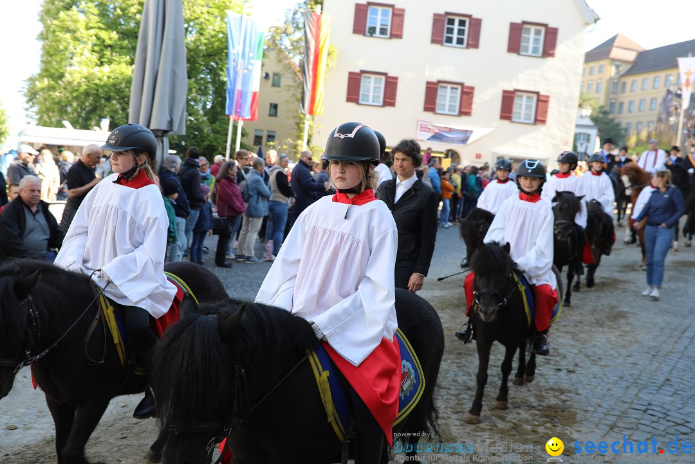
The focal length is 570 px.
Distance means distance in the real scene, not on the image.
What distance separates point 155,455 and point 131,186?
203 cm

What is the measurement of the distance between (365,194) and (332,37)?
1162 inches

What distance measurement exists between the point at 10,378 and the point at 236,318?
66.4 inches

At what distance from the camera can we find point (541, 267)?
605 cm

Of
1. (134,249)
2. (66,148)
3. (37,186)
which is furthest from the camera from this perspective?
(66,148)

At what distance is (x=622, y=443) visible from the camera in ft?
16.9

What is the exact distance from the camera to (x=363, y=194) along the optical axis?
3.12m

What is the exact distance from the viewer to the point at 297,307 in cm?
304

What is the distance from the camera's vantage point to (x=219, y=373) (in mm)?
2262

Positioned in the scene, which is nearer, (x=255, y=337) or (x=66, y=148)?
(x=255, y=337)

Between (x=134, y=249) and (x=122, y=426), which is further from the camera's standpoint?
(x=122, y=426)

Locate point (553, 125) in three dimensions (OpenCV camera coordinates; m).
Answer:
(11.53, -5.97, 32.06)

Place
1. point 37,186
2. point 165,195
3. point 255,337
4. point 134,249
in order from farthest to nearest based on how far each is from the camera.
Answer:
point 165,195 → point 37,186 → point 134,249 → point 255,337

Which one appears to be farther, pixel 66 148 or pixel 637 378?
pixel 66 148

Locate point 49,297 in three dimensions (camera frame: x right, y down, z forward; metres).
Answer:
(-1.79, 0.39, 3.44)

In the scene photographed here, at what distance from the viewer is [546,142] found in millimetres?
32031

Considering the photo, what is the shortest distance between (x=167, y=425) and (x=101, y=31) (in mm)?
32597

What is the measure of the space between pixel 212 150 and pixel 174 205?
27401 mm

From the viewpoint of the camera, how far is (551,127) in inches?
1264

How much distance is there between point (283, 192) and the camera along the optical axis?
40.4ft

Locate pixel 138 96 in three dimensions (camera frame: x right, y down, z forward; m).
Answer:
(-2.89, -1.88, 7.92)

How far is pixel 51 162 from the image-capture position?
500 inches

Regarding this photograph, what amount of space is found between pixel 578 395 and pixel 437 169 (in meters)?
13.7
